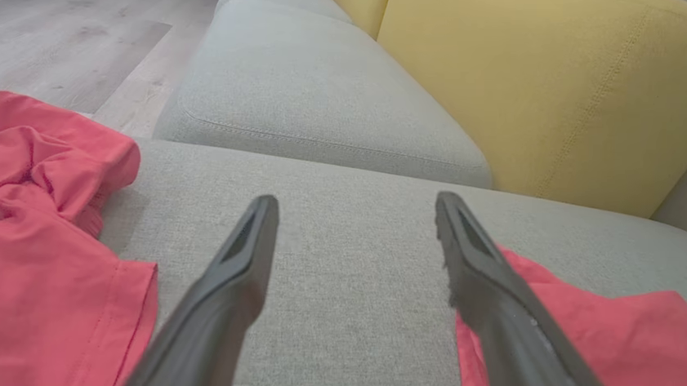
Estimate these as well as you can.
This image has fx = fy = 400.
(1) What distance is the point at x=459, y=106 from the camera at? Tell me briefly.
Solution: I'd estimate 92.1 cm.
(2) Which is closer to where the photo was taken from, the point at x=234, y=200 or the point at x=329, y=95? Tell me briefly.
Solution: That's the point at x=234, y=200.
(3) How distant is the point at x=234, y=200 from the point at x=459, y=106? Tell me briefly.
Solution: Roughly 71.9 cm in a straight line.
(4) Give me the range from the camera to the point at x=461, y=113. Tell me briefly.
Solution: I'd estimate 91.1 cm.
(5) Find how much deeper the point at x=611, y=77 is than the point at x=61, y=321 in this image. Tell me briefly.
Solution: Just about 37.9 cm.
(6) Give me the range from the camera to the point at x=411, y=219. Tell me briefly.
Solution: Around 37.9 cm.
